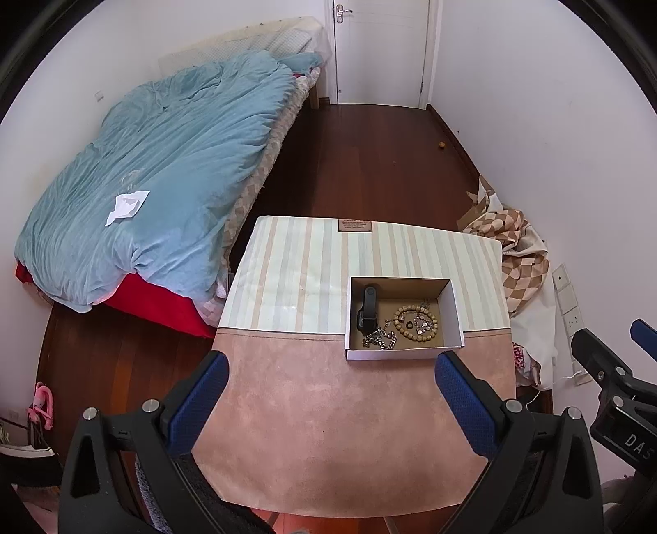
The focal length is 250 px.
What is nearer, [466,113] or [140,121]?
[140,121]

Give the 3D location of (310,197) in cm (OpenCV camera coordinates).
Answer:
(-10.2, -41.7, 125.0)

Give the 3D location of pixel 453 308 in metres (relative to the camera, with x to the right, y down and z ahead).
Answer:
(0.199, 0.048, 0.368)

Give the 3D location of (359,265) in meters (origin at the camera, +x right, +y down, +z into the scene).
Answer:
(0.057, -0.025, 0.492)

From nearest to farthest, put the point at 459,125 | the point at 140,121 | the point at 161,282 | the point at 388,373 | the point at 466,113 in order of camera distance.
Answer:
the point at 388,373, the point at 161,282, the point at 140,121, the point at 466,113, the point at 459,125

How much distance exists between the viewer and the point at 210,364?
94 millimetres

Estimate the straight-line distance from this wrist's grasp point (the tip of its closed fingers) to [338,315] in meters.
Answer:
0.313

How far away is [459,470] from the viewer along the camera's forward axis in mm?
282

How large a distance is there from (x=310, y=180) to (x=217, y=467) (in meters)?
1.346

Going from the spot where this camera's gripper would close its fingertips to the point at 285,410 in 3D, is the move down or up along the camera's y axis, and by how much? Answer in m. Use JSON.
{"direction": "down", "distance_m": 0.176}

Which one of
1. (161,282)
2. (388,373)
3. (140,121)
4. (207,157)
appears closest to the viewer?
(388,373)

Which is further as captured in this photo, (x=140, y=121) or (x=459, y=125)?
(x=459, y=125)

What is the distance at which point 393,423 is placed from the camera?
1.114 ft

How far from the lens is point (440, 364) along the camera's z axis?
0.342 feet

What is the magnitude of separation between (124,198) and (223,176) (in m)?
0.247

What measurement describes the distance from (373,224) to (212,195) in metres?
0.358

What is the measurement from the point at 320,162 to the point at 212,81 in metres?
0.990

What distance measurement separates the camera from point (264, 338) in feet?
1.387

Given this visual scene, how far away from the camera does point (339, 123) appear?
1.732m

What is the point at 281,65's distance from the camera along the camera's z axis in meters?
1.076

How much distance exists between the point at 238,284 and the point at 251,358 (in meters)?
0.157

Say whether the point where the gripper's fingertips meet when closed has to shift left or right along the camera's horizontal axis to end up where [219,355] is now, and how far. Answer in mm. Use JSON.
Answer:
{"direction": "left", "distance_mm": 49}

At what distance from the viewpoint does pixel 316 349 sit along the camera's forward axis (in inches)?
16.19

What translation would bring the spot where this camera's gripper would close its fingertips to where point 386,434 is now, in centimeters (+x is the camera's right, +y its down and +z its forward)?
(8.8, 20.8, 20.1)

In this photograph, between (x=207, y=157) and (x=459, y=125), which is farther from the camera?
(x=459, y=125)

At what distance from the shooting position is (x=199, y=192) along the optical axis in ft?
1.464

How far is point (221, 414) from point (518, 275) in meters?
0.967
